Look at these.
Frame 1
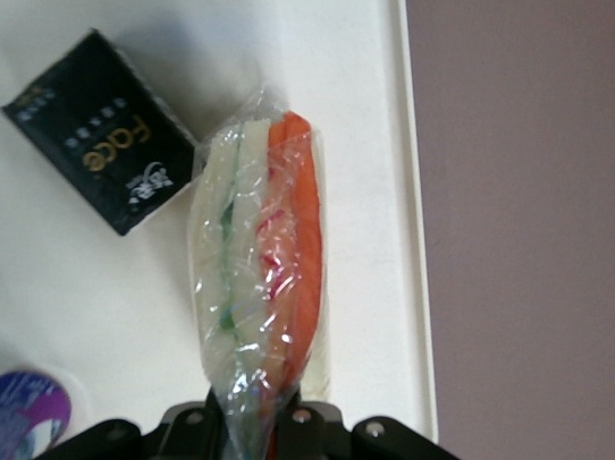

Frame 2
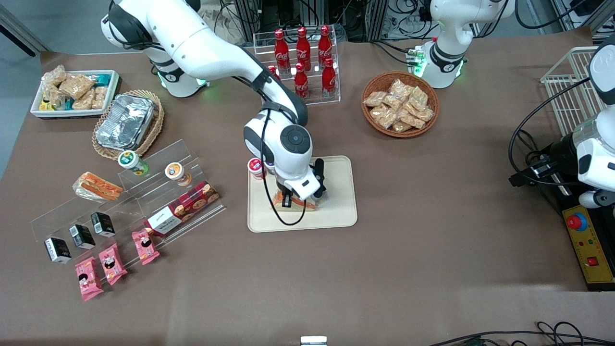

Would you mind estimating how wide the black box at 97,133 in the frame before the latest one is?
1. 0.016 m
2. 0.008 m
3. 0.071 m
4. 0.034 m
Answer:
3.
